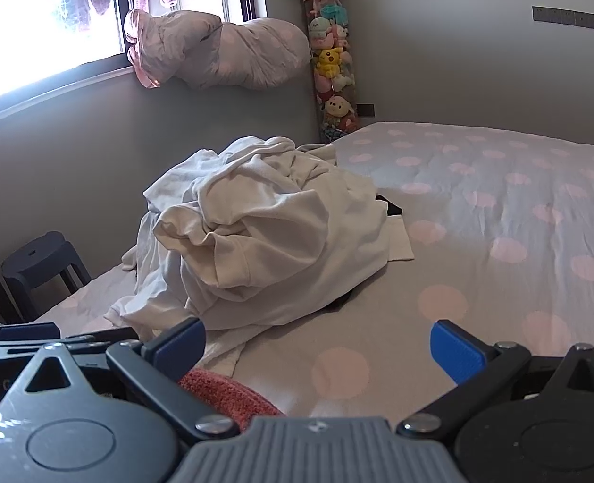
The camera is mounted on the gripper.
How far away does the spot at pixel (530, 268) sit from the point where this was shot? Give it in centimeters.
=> 46.6cm
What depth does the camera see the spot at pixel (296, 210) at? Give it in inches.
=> 17.1in
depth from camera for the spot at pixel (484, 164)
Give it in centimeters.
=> 84.6cm
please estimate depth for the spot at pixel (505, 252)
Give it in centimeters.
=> 51.3cm
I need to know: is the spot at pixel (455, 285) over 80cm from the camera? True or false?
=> false
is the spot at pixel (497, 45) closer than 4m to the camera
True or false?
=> true
